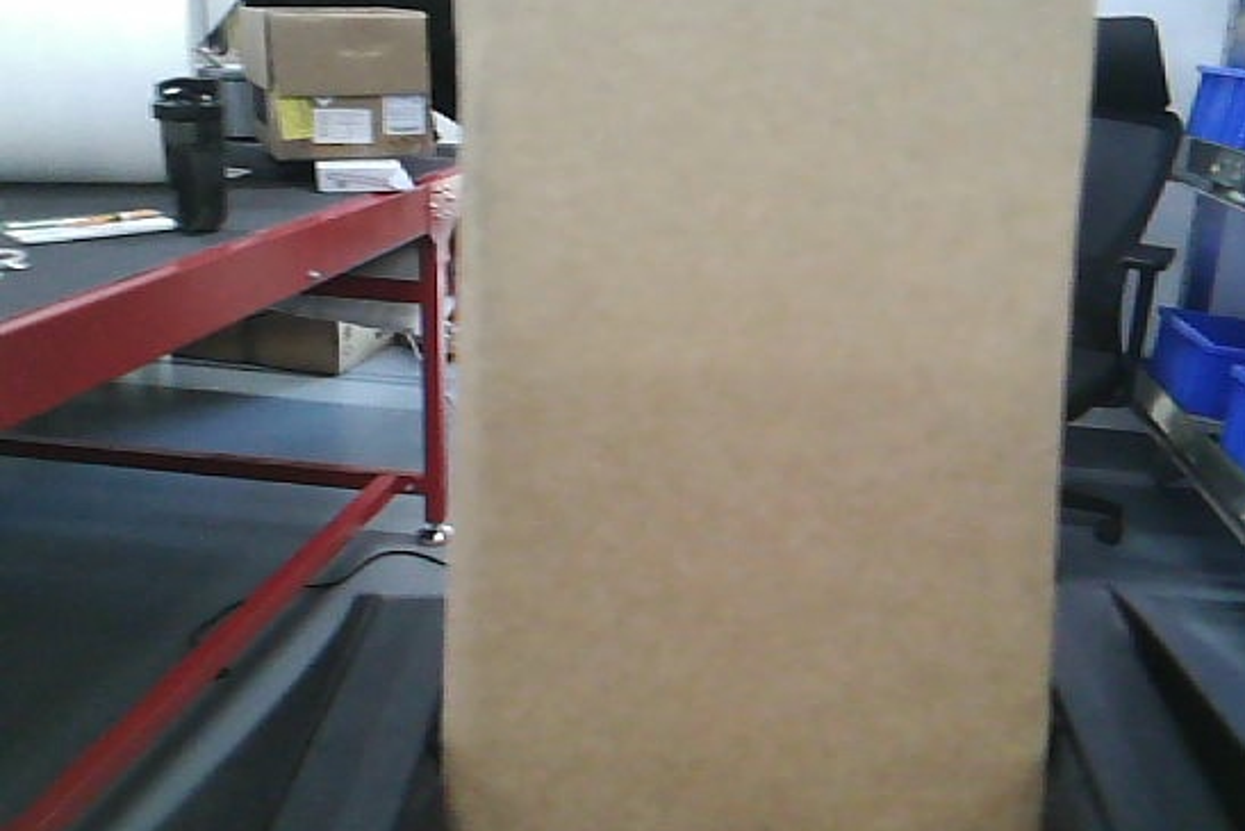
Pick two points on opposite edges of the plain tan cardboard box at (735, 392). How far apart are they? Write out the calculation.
True size: about 4.4 cm
Opposite edges: (465, 388), (1061, 398)
Size in pixels = sqrt((1061 - 465)^2 + (398 - 388)^2) = 596 px
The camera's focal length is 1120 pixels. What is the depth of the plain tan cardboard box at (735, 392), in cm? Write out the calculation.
Depth = focal length * true size / size in pixels = 1120 * 4.4 / 596 = 8.3 cm
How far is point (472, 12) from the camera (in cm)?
8.1
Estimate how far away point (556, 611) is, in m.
0.08
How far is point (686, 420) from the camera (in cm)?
8.3
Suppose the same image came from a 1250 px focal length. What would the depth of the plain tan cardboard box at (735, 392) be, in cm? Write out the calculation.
Depth = focal length * true size / size in pixels = 1250 * 4.4 / 596 = 9.2 cm
